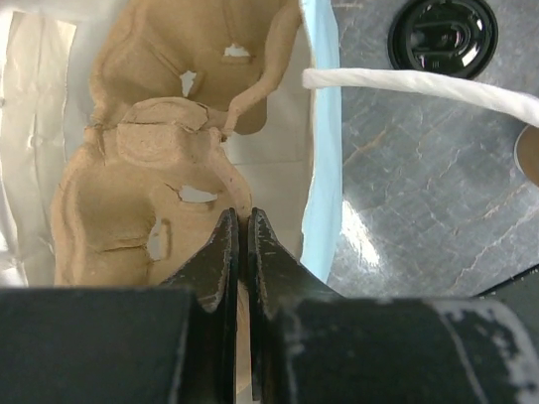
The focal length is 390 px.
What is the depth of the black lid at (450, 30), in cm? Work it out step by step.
Real size ≈ 8.7 cm
Opposite edges: (393, 23), (496, 37)
Size in the image = √((496 - 393)² + (37 - 23)²) = 104 px
Depth = focal length · real size / size in the image = 390 · 8.7 / 104 = 32.6 cm
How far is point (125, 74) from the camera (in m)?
0.169
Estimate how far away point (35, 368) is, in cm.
3.0
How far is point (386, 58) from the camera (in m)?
0.360
